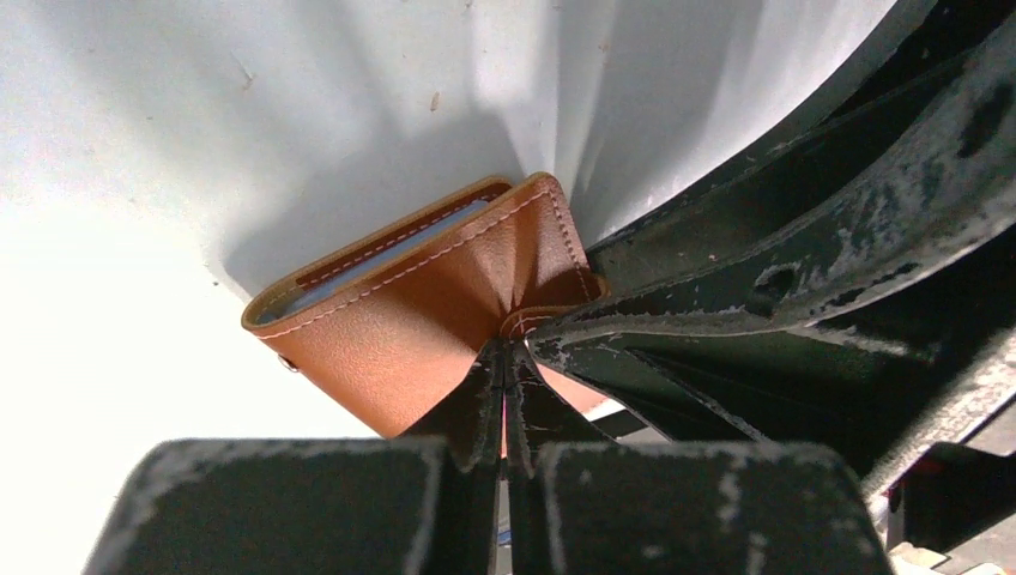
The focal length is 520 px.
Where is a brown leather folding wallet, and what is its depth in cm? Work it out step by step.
Location: (382, 318)
Edges: (303, 374), (576, 237)
Size in the image = √((576 − 303)² + (374 − 237)²) = 305 px
Real size ≈ 7.5 cm
Depth = focal length × real size / size in the image = 520 × 7.5 / 305 = 12.8 cm
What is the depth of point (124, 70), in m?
0.088
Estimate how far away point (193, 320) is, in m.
0.126
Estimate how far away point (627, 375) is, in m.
0.127
